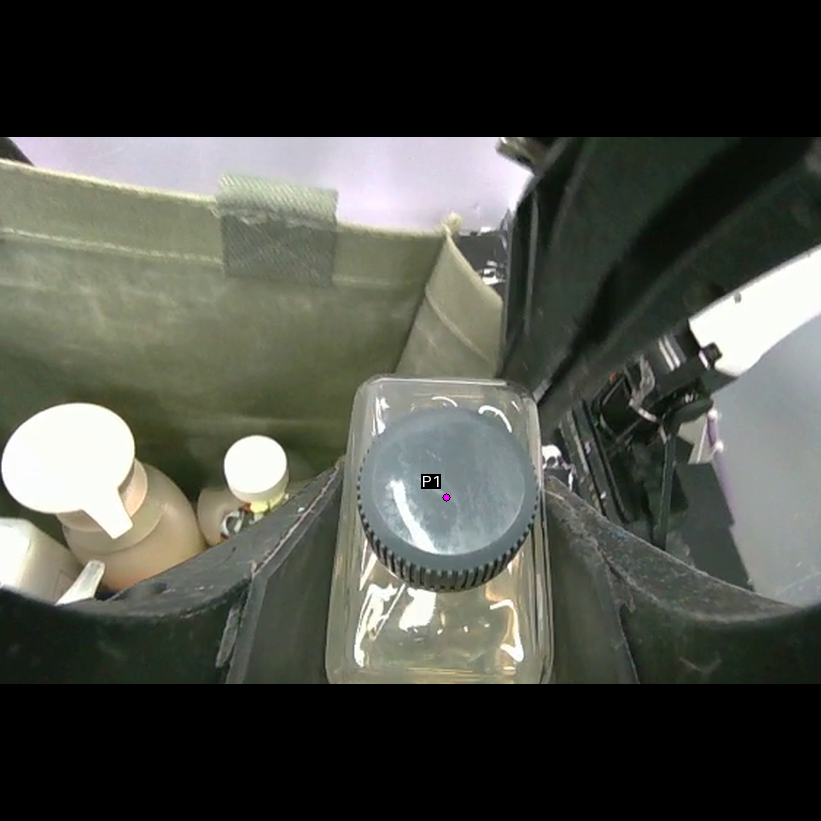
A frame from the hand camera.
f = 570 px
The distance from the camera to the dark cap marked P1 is 10.8 centimetres.
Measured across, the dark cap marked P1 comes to 3.4 centimetres.
